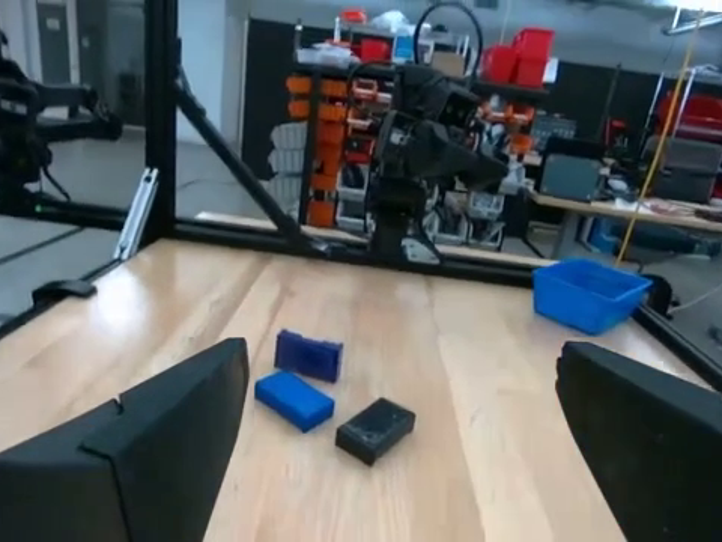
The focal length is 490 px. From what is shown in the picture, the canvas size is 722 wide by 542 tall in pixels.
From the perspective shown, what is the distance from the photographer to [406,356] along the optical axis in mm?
512

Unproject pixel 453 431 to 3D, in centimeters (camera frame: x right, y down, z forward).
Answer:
(7.7, 13.3, 40.3)

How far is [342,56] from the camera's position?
225.5cm

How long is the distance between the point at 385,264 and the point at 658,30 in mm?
3777

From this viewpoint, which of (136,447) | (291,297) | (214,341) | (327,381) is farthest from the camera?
(291,297)

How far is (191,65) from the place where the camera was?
3905mm

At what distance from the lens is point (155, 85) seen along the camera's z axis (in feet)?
2.248

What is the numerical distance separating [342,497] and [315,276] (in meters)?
0.404

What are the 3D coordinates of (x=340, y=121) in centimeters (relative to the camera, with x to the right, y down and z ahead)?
(-10.6, -77.1, 251.0)

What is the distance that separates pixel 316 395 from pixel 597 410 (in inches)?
12.87

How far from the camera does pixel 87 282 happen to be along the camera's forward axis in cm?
57.5

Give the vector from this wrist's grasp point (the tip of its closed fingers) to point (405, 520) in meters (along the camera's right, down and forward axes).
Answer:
(0.020, 0.140, 0.200)

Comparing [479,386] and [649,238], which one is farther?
[649,238]

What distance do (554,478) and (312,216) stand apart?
244.5 centimetres

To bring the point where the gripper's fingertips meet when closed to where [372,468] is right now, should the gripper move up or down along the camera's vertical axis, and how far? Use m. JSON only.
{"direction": "down", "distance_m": 0.123}

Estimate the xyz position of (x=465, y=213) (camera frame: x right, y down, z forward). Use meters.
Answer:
(0.496, -0.275, 2.325)

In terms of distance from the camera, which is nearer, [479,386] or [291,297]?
[479,386]

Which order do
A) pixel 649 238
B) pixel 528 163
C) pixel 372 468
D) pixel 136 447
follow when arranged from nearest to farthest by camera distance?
1. pixel 136 447
2. pixel 372 468
3. pixel 528 163
4. pixel 649 238

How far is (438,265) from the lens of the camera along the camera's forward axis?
764mm

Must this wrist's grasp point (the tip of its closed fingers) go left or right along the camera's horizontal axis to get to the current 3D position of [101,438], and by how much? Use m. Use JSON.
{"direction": "left", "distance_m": 0.042}

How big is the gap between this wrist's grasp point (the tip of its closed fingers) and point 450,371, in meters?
0.404

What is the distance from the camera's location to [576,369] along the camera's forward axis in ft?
0.319

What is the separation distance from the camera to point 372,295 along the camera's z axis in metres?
0.655

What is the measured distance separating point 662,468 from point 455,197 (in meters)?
2.360

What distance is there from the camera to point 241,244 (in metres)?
0.764

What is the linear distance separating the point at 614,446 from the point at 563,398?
0.058ft

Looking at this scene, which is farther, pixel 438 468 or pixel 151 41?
pixel 151 41
